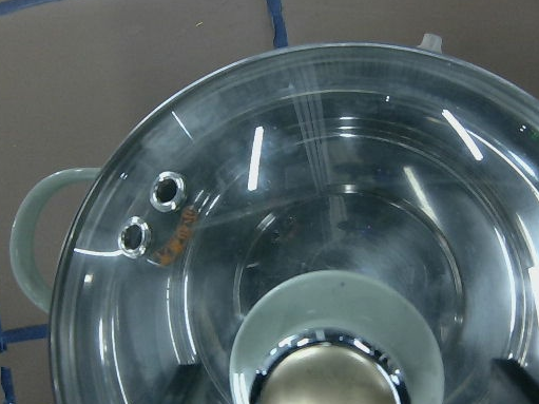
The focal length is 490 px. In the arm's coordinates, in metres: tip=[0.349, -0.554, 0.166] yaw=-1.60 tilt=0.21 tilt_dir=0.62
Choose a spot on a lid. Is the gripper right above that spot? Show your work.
Lid: at (425, 223)
Spot straight below the gripper: (343, 377)
Offset right in the picture ≈ 0.041 m
Offset up in the picture ≈ 0.051 m
Picture right, in the arm's axes = (cos(yaw), sin(yaw)) = (cos(-1.60), sin(-1.60)) = (-0.029, -1.000)
Picture up, in the arm's axes = (-sin(yaw), cos(yaw)) = (1.000, -0.029)
Move = offset right × picture right + offset up × picture up = 0.041 × (-0.029, -1.000) + 0.051 × (1.000, -0.029) = (0.050, -0.042) m
Goal = tip + move = (0.349, -0.554) + (0.050, -0.042) = (0.399, -0.596) m
Distance to move = √(0.050² + (-0.042)²) = 0.065 m
Lined up (within 0.02 m)? 0.065 ≥ 0.02, so no
